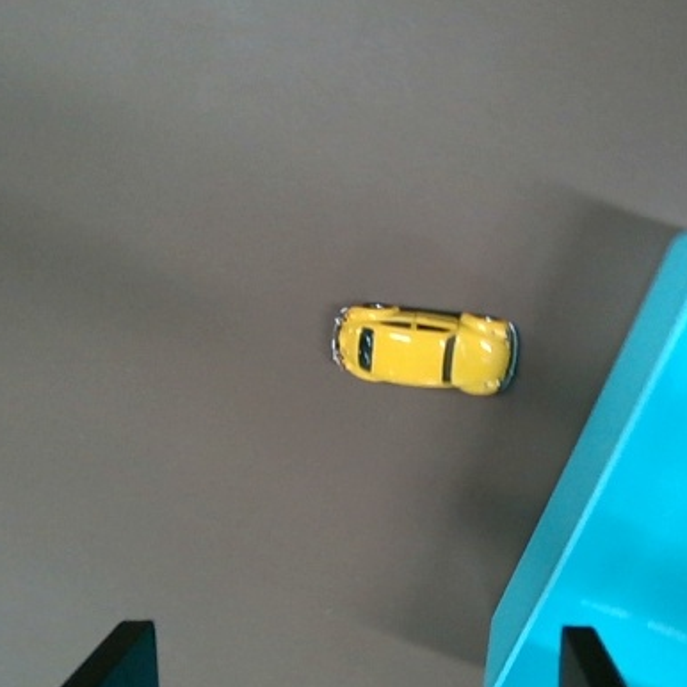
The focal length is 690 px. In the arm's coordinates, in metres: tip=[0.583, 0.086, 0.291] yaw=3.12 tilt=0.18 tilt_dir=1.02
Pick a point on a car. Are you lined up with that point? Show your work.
Car: pixel (420, 346)
Where the gripper would land: (428, 372)
Error right in the image ≈ -0.004 m
Error up in the image ≈ 0.016 m
Image right, in the arm's axes = (cos(yaw), sin(yaw)) = (cos(3.12), sin(3.12)) = (-1.000, 0.022)
Image up, in the arm's axes = (-sin(yaw), cos(yaw)) = (-0.022, -1.000)
Move = error right · image right + error up · image up = -0.004 · (-1.000, 0.022) + 0.016 · (-0.022, -1.000) = (0.004, -0.016) m
Target = tip + move = (0.583, 0.086) + (0.004, -0.016) = (0.587, 0.070) m
Distance to move = √(0.004² + (-0.016)²) = 0.016 m
Lined up (within 0.02 m)? 0.016 < 0.02, so yes
